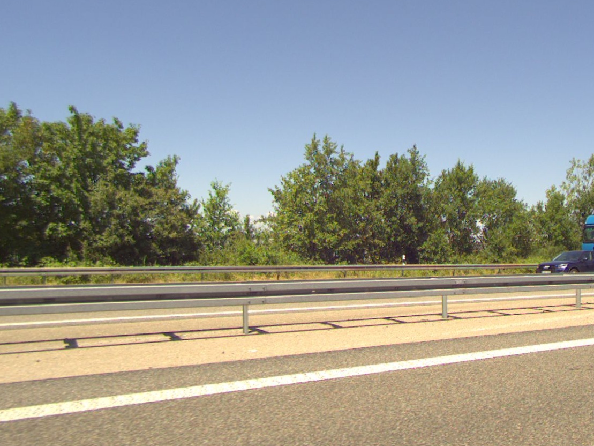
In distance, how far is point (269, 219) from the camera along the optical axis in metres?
37.2

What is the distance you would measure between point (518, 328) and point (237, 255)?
23.3 m

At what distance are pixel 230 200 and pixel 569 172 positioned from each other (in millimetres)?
32569

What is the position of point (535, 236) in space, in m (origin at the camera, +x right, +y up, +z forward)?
(20.29, -1.09, 43.00)

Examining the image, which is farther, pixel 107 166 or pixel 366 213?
pixel 366 213

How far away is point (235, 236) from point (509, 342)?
82.3 feet

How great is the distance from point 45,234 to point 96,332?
23606 mm

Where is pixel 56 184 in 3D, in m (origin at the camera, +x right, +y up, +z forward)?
(-11.69, 1.81, 27.32)

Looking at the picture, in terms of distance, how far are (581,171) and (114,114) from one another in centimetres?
4339

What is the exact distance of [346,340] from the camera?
7214mm

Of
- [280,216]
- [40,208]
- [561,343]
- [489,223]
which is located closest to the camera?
[561,343]

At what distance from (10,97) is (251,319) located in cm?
2656

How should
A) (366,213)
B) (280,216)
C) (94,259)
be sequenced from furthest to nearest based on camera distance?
(366,213) > (280,216) > (94,259)

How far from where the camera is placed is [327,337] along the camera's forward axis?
7309 mm

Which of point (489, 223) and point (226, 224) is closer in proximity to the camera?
point (226, 224)

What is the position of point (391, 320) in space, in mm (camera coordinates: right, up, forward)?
(1631, -1607, 8882)

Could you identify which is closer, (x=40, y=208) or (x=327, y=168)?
(x=40, y=208)

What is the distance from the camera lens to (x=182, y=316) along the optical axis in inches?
370

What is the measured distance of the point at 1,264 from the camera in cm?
2289

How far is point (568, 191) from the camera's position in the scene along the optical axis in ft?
156

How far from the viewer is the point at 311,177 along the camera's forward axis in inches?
1337

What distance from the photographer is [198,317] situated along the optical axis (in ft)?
31.0

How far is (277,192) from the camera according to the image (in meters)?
37.8
